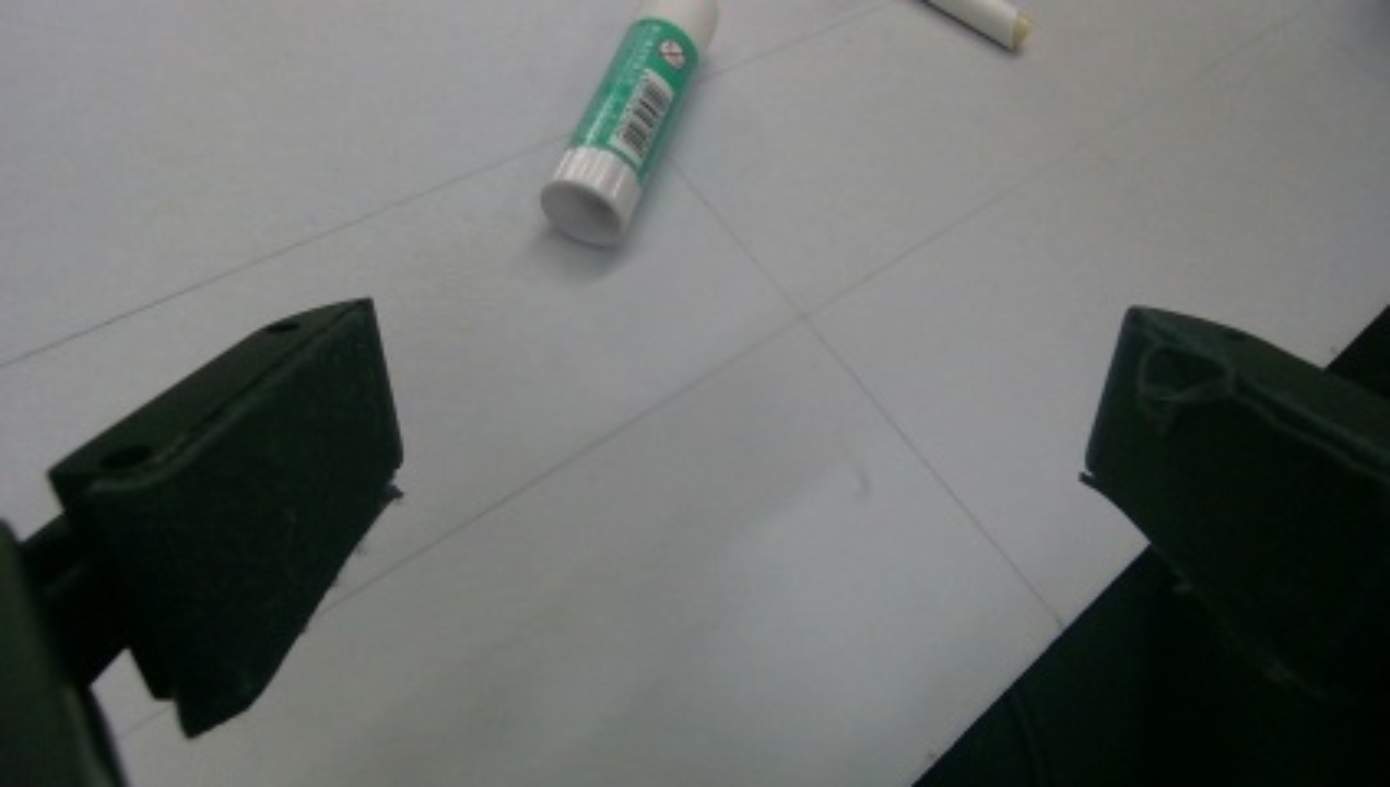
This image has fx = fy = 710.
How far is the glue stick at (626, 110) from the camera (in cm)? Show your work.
True size ~ 2.2 cm
Endpoints: (596, 97), (667, 129)
Size in pixels = sqrt((667 - 596)**2 + (129 - 97)**2) = 78 px
Distance from the camera = focal length * true size / size in pixels = 710 * 2.2 / 78 = 20.0 cm
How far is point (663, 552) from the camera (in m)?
0.17
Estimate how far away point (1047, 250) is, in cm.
23.5
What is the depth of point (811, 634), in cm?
17.1
